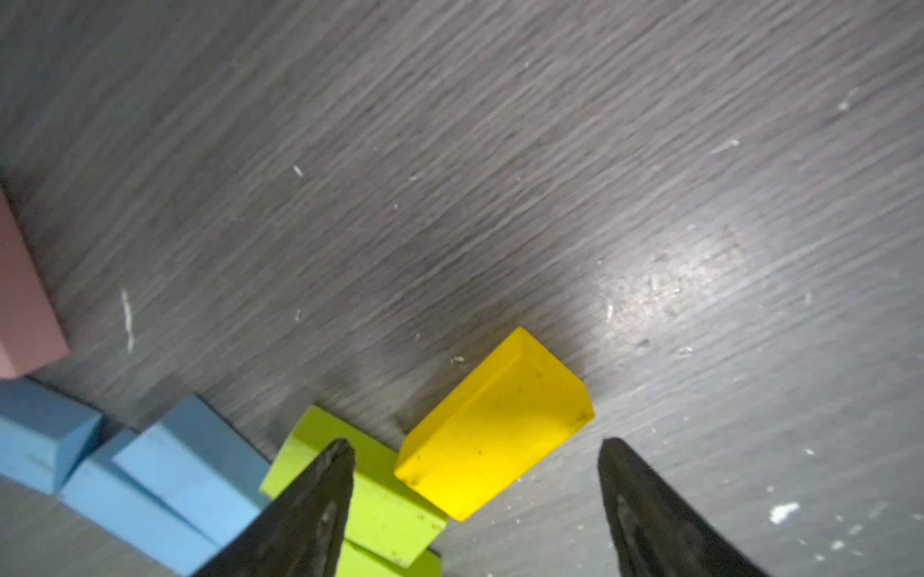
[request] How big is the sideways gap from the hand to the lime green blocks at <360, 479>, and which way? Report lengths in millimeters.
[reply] left by 35
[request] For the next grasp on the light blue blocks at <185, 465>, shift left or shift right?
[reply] left
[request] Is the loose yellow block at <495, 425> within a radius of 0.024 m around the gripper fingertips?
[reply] Yes
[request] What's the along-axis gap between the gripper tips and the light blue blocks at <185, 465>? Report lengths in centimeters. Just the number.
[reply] 0.7
